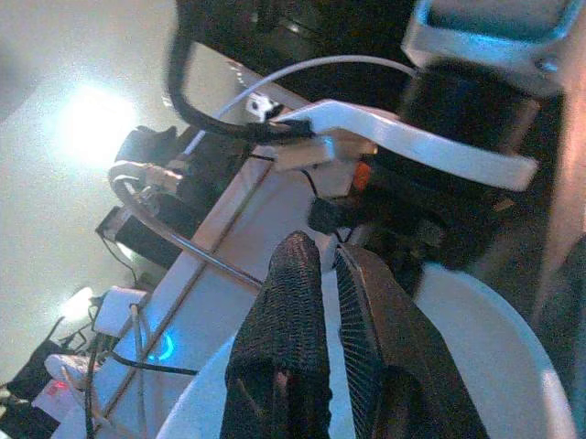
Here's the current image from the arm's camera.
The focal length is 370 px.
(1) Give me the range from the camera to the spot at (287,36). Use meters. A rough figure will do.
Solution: 0.53
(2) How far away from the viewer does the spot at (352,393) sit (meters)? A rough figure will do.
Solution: 0.07
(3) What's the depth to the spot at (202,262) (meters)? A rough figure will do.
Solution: 0.58
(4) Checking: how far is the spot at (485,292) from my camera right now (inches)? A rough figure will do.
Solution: 6
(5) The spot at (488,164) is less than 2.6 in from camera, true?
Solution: No
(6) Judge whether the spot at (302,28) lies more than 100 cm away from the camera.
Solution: No
